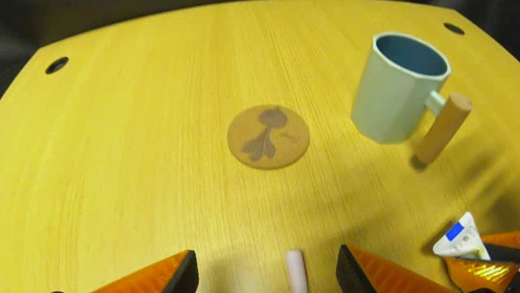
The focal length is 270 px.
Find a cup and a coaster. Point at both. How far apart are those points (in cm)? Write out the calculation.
Cup: at (413, 65), depth ≈ 24.6 cm
Coaster: at (267, 128), depth ≈ 27.7 cm
Gap across the image ≈ 17.3 cm
Depth gap = 27.7 − 24.6 = 3.1 cm
Distance = √(gap across the image² + depth gap²) = √(17.3² + 3.1²) = 17.6 cm
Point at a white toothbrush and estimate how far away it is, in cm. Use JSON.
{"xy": [293, 258], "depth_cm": 19.1}
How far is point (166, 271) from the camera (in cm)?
11.5
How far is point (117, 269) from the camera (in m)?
0.19
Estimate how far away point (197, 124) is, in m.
0.29
